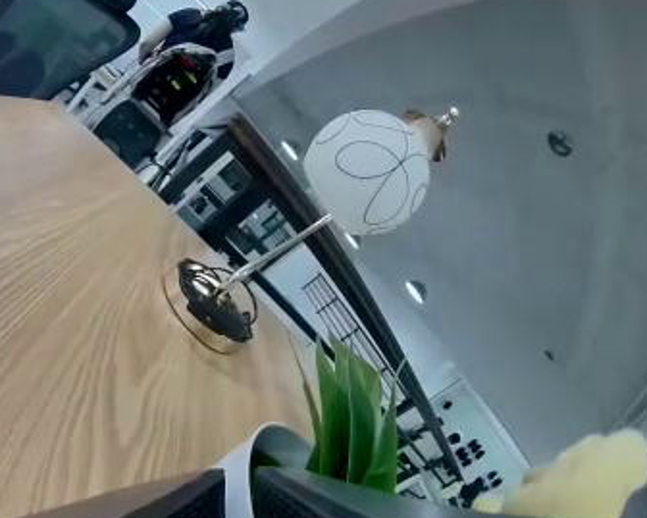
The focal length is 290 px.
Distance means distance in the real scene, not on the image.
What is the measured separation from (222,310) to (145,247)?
158mm

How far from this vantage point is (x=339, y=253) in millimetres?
895

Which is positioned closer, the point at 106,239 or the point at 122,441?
the point at 122,441

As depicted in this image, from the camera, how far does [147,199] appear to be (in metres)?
0.502

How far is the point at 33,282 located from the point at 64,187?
18.9 cm

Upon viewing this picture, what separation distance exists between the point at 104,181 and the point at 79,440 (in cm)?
41.7

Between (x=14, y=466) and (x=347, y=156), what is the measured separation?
329 millimetres

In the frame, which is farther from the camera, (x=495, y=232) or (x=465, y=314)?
(x=465, y=314)

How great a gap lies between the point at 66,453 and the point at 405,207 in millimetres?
338

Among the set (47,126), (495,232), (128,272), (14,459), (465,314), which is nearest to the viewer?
(14,459)

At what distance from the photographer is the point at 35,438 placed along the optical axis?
0.256ft

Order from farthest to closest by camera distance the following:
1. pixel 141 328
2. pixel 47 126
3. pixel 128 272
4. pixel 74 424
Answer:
1. pixel 47 126
2. pixel 128 272
3. pixel 141 328
4. pixel 74 424

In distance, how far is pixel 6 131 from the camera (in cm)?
22.0

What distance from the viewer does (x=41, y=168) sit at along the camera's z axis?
0.244 metres

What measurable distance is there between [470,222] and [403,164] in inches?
204.91

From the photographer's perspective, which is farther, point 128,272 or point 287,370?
point 287,370

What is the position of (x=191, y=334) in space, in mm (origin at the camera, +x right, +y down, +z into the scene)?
(-153, 86, 310)

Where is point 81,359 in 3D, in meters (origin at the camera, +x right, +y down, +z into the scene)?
(-0.159, 0.062, 0.142)

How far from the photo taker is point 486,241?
4.877 m

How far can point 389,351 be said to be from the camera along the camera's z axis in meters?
1.174

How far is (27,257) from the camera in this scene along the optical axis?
15.2 centimetres

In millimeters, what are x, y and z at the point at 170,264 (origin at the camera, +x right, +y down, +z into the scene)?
(-224, 1, 395)

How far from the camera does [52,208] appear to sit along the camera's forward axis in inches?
8.63
